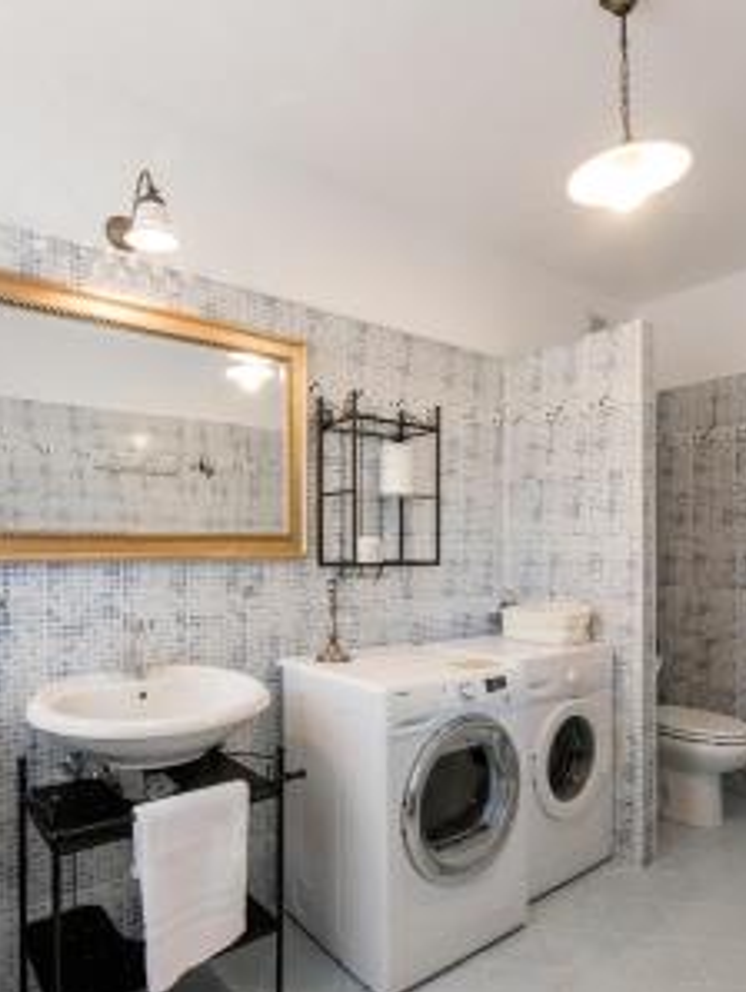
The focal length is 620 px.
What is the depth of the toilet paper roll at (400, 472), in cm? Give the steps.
Edges: (398, 442), (398, 496)
Actual span ~ 21.3 cm
Span in pixels = 496 - 442 = 54 px
Distance from the camera = focal length * actual span / span in pixels = 620 * 21.3 / 54 = 244.6 cm
